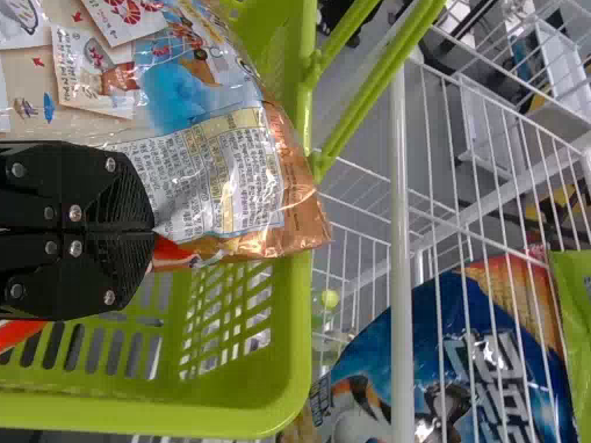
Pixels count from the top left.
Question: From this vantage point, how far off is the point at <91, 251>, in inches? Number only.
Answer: 5.5

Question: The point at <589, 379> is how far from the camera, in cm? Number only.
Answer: 28.8

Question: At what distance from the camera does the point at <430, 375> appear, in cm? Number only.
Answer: 35.3

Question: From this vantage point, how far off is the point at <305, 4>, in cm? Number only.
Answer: 34.3

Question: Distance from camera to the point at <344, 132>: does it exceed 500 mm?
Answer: Nope.

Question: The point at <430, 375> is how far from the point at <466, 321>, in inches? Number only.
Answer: 2.0

